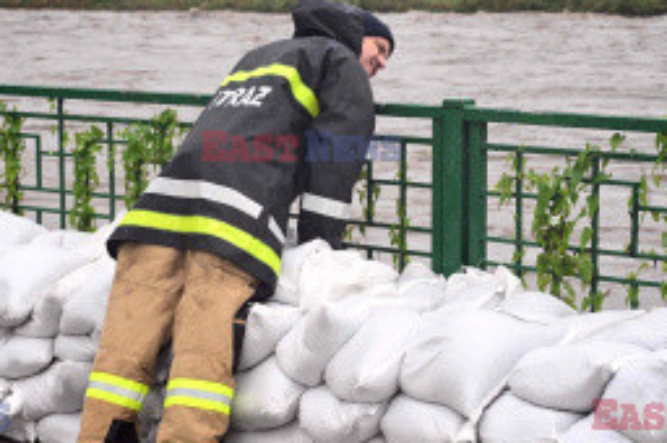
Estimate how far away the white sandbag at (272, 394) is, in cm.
452.7
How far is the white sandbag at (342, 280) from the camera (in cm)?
469.9
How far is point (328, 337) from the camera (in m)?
4.41
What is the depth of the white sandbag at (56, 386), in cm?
503.5
